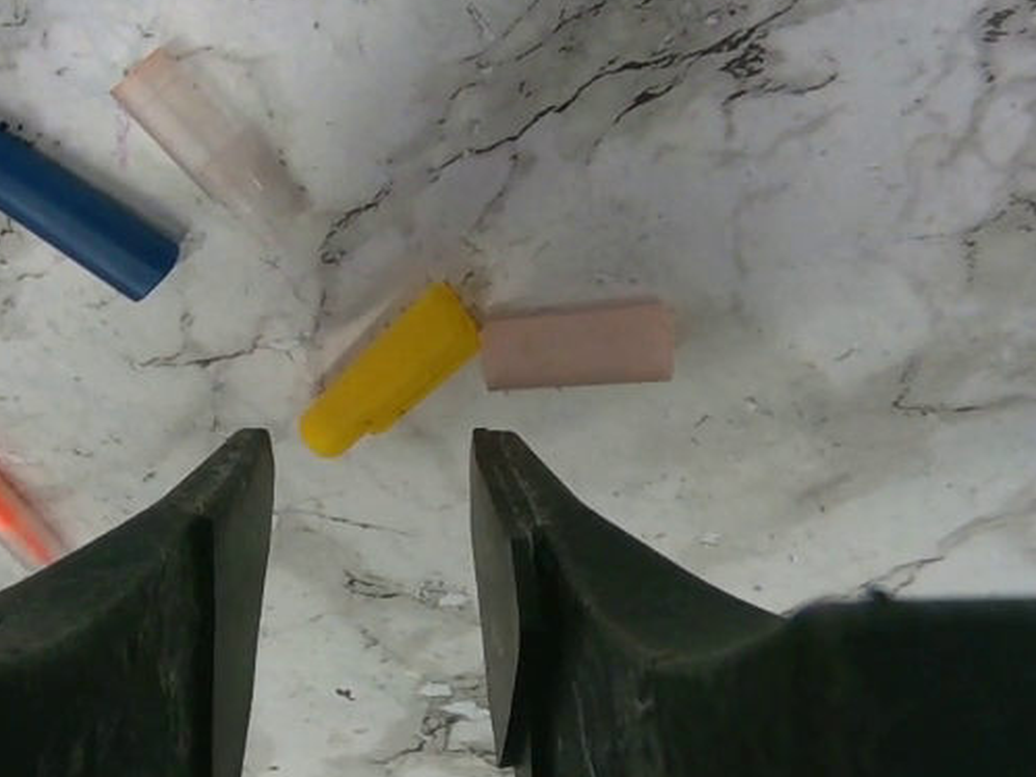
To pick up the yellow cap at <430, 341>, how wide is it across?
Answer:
1.3 centimeters.
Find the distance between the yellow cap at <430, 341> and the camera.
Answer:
15.3 centimeters.
